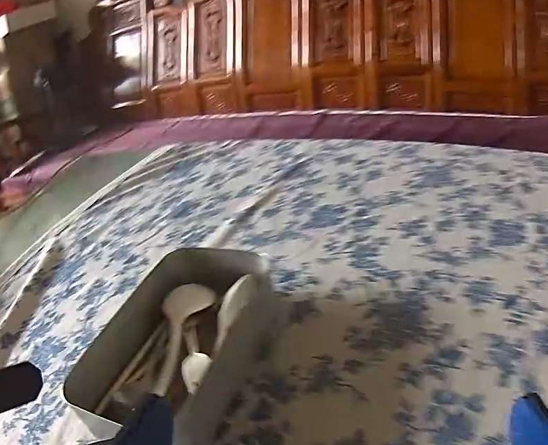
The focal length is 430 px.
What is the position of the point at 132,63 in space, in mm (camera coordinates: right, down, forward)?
(-648, -725, 1774)

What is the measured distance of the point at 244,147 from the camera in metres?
0.856

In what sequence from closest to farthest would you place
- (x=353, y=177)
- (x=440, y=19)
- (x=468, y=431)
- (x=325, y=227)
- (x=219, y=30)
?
(x=468, y=431) < (x=325, y=227) < (x=353, y=177) < (x=440, y=19) < (x=219, y=30)

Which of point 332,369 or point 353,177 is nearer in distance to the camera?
point 332,369

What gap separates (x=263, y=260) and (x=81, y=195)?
593 mm

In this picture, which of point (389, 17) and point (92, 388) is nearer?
point (92, 388)

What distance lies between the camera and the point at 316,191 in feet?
2.066

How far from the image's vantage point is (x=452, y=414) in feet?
0.902

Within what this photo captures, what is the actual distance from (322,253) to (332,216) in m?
0.082

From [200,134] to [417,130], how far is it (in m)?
0.706

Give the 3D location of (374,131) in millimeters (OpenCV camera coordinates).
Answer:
(271, -259, 1161)

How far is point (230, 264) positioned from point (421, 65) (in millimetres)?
1114

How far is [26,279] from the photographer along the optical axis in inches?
22.58

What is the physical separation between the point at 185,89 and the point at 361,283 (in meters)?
1.459

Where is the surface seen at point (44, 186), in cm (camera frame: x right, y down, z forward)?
(-57.4, -10.5, 96.5)

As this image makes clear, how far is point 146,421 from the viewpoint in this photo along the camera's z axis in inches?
3.95

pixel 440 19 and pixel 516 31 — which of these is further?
pixel 440 19

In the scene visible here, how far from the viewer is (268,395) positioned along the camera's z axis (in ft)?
1.074

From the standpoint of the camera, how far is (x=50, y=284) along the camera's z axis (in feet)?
1.809

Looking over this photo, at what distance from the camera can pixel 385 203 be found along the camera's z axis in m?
0.565

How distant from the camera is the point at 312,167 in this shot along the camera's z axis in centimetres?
71.1

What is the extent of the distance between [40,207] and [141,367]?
635mm

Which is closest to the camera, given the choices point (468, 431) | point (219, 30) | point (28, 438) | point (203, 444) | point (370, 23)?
point (468, 431)
